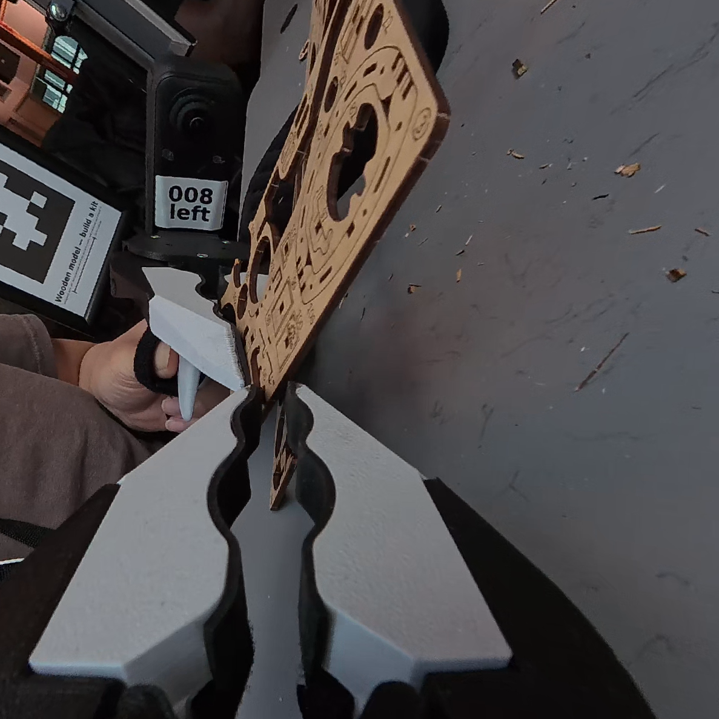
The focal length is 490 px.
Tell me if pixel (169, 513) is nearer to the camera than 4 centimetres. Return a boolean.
False
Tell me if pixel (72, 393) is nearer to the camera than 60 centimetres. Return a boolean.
True
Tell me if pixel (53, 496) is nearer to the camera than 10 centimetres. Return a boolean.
False
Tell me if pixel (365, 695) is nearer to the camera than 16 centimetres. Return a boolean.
True
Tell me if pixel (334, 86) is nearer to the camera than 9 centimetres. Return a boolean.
False
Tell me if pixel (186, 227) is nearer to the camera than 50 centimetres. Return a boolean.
True
